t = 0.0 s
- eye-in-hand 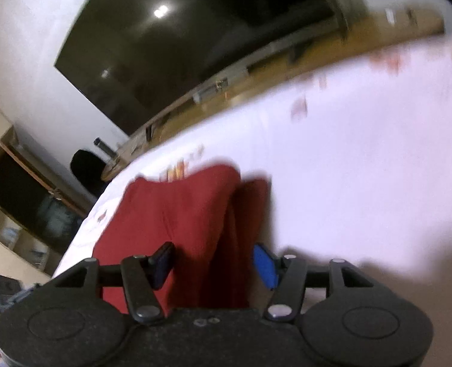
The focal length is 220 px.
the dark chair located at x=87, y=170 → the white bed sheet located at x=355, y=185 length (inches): 89.5
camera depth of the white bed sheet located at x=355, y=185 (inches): 5.9
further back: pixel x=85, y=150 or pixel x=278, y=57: pixel x=85, y=150
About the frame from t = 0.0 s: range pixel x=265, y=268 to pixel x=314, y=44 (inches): 30.7
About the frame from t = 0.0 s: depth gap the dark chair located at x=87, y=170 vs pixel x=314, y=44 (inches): 50.0
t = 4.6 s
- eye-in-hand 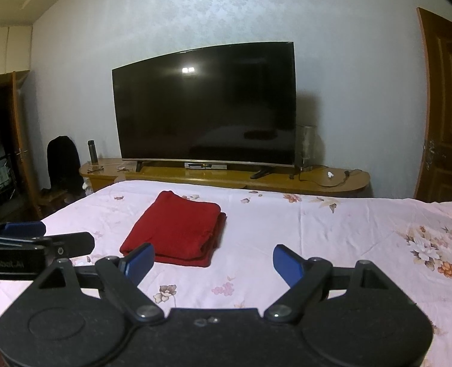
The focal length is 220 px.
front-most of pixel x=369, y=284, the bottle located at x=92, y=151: pixel x=369, y=284
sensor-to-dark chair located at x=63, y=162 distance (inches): 74.5
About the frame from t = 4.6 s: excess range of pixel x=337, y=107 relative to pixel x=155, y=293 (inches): 33.3
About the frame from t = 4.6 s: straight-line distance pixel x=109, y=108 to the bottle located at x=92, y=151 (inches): 16.0
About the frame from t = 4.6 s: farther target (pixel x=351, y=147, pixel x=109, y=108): pixel x=109, y=108
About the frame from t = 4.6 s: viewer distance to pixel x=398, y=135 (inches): 44.7
